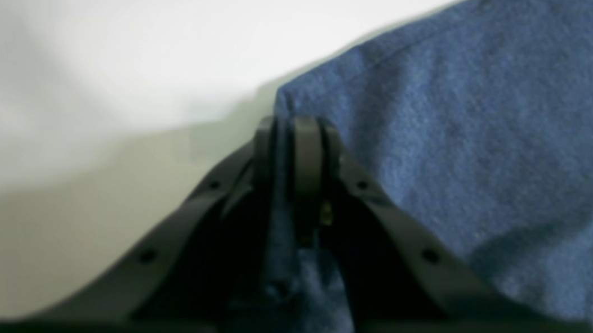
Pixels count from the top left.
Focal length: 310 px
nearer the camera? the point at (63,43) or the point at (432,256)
The point at (432,256).
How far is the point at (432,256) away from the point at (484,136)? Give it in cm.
9.0 centimetres.
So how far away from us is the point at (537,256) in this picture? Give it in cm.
13.5 centimetres.
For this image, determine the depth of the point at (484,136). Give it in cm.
13.2 centimetres.
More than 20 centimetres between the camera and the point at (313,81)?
Nope.
